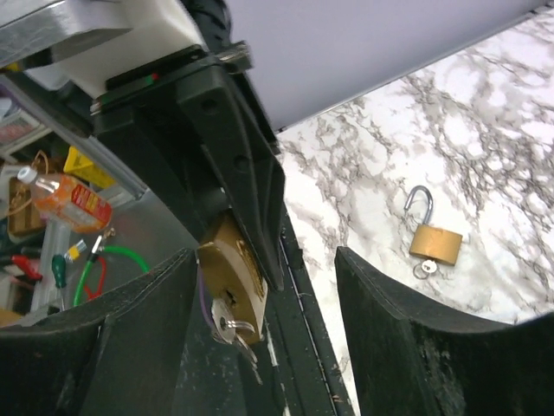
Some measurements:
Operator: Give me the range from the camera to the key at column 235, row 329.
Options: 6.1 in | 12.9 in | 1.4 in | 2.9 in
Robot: 6.1 in
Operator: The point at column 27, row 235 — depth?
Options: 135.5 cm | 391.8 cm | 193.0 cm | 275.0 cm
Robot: 193.0 cm
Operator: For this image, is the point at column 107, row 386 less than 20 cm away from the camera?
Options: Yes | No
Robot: Yes
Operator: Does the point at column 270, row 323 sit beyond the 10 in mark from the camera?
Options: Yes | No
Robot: Yes
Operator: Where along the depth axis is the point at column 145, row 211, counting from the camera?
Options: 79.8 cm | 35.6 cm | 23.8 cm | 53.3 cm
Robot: 79.8 cm
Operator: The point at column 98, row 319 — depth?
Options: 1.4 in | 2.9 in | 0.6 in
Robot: 2.9 in
